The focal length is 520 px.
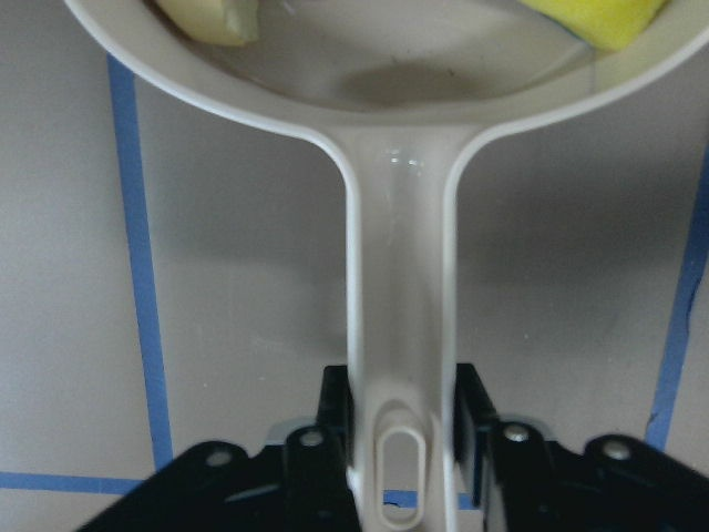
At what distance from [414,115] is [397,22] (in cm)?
3.4

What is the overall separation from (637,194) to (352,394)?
14.8 cm

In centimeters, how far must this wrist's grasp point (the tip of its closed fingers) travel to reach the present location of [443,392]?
1.7

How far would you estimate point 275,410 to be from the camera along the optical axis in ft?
0.814

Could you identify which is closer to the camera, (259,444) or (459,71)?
(459,71)

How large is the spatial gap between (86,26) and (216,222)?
0.092 meters

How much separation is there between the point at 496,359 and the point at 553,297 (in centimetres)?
3.8

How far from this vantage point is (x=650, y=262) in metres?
0.221

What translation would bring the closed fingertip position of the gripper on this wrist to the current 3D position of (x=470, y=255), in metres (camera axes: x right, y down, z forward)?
(0.034, -0.042, 0.064)

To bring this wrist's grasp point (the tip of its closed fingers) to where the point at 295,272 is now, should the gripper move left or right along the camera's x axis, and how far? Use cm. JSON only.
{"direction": "left", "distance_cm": 4.1}

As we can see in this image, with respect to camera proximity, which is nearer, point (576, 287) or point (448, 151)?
point (448, 151)

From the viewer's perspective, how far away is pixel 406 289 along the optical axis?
0.156 metres

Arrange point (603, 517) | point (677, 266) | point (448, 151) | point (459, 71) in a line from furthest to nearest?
1. point (677, 266)
2. point (459, 71)
3. point (448, 151)
4. point (603, 517)

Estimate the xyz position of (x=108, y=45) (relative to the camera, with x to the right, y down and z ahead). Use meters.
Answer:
(-0.073, -0.063, 0.148)

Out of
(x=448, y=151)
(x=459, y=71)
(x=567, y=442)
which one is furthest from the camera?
(x=567, y=442)

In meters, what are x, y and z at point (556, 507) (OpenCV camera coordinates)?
(0.029, 0.037, 0.079)

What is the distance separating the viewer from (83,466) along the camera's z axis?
26.1 cm

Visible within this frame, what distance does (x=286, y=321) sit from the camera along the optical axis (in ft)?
0.770

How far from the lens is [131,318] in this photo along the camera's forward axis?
9.32 inches

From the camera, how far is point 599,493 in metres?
0.100

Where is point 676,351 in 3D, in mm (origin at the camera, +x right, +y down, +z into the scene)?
(141, 39, 232)

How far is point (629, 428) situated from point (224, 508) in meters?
0.213

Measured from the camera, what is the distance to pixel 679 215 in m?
0.215

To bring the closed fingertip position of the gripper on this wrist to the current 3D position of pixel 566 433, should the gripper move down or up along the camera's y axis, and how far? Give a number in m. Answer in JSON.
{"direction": "down", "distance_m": 0.042}

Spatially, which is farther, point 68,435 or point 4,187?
point 68,435

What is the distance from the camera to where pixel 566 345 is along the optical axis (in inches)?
9.18

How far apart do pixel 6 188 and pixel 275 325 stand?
0.129 metres
